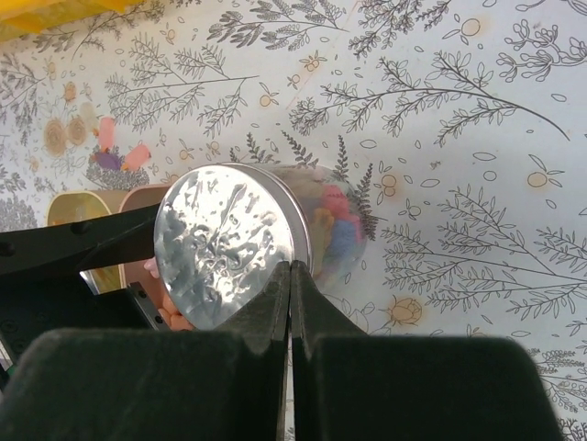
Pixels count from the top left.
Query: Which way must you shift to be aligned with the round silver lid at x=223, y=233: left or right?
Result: left
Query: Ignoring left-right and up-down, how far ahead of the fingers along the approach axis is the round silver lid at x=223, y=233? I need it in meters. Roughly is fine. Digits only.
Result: 0.02
